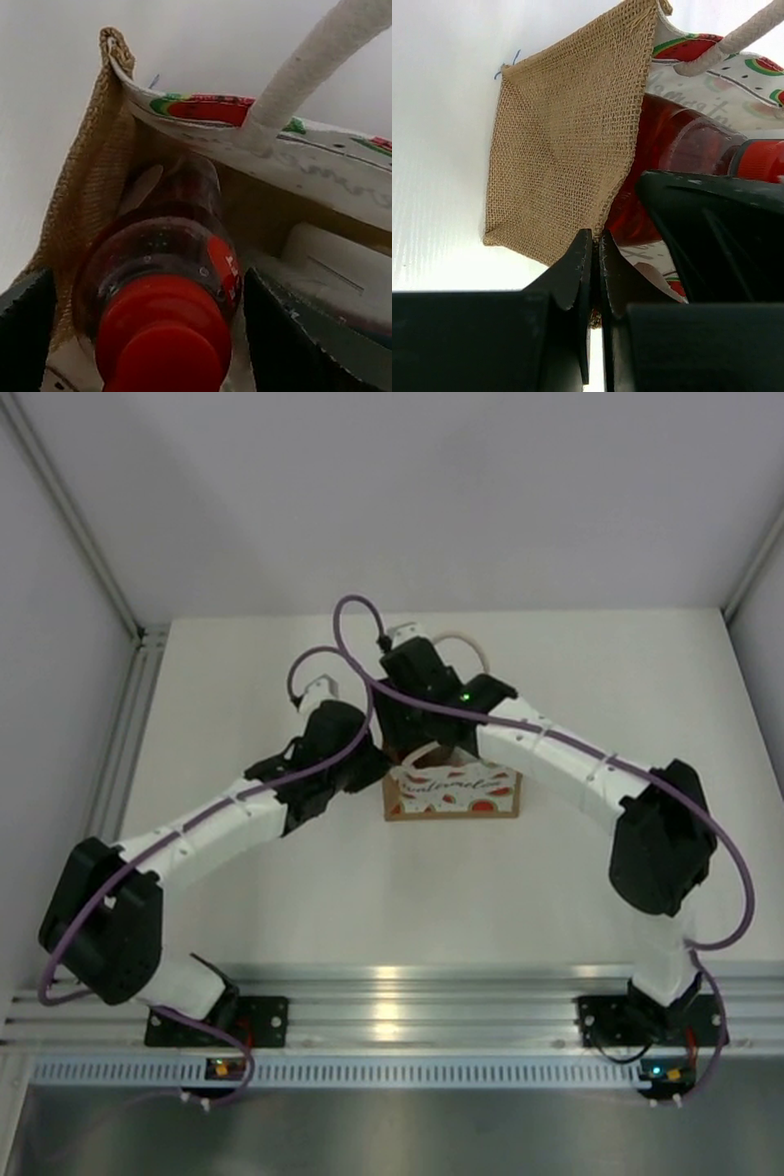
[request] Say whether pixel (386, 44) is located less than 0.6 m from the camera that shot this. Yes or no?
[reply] Yes.
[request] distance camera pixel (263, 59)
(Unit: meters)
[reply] 0.292 m.
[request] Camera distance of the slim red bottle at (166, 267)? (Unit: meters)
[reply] 0.122 m.
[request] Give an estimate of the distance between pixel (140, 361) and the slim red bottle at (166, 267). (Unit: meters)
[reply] 0.029 m.
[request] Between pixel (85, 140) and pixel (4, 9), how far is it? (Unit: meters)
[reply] 0.173 m.
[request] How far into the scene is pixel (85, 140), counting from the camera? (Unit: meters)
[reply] 0.157 m.
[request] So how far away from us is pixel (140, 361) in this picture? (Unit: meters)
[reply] 0.098 m.
